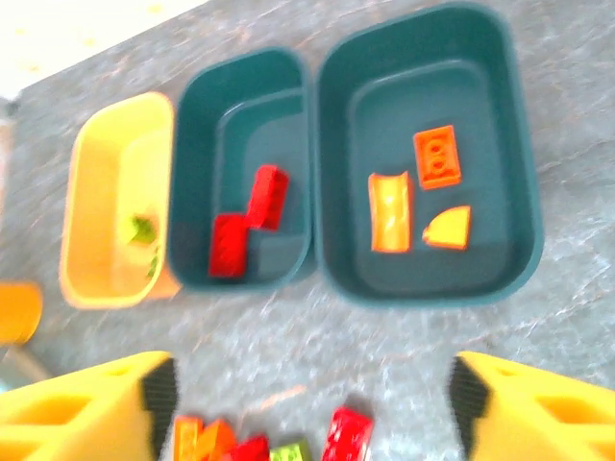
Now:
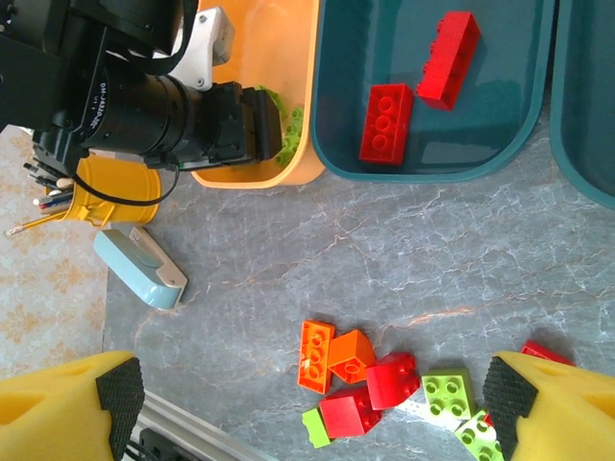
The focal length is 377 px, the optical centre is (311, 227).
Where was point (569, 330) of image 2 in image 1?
[368, 393]
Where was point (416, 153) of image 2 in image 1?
[253, 264]
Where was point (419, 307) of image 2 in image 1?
[267, 392]
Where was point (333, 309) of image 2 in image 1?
[203, 402]
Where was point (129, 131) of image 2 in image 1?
moved
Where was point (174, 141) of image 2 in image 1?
moved
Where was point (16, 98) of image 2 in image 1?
out of view
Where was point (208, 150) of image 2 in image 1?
moved
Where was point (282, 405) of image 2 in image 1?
out of view
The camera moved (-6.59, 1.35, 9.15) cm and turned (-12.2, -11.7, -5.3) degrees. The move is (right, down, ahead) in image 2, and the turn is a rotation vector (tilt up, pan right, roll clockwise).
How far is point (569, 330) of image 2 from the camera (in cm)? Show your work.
Match in image 1: (368, 393)
Lens distortion: small
Corrected for the turn = (368, 393) rotated by (12.2, 11.7, 5.3) degrees = (432, 317)
Parallax in x = 432 - 569 = -137 px
Pixels from centre = 432 - 311 = 121 px
Depth = (focal length * move right - pixels from centre * move ahead) / parallax = (377 * (-6.59) - 121 * 9.15) / (-137) = (-2484.43 - 1107.15) / (-137) = -3591.58 / (-137) = 26.2 cm
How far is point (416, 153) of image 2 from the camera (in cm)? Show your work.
Match in image 1: (253, 264)
Lens distortion: small
Corrected for the turn = (253, 264) rotated by (12.2, 11.7, 5.3) degrees = (331, 181)
Parallax in x = 331 - 416 = -85 px
Pixels from centre = 331 - 311 = 20 px
Depth = (focal length * move right - pixels from centre * move ahead) / parallax = (377 * (-6.59) - 20 * 9.15) / (-85) = (-2484.43 - 183) / (-85) = -2667.43 / (-85) = 31.4 cm
